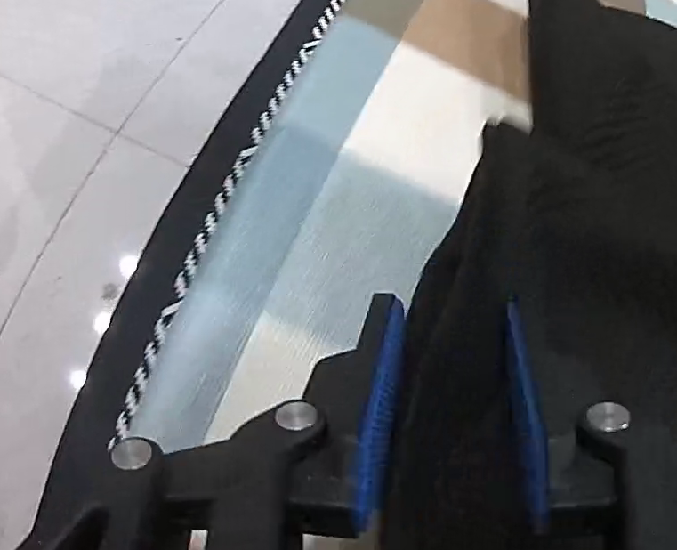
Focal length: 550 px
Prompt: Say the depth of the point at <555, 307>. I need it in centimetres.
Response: The point at <555, 307> sits about 16.2 centimetres away.

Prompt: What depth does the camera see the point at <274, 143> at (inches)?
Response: Depth: 7.2 inches.

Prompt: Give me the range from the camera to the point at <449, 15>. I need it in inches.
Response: Depth: 9.2 inches.

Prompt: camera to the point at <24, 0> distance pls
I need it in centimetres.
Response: 75.8 centimetres or so.

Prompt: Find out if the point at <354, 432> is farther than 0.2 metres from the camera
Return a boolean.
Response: False

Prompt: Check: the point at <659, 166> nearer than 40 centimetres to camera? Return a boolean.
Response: True

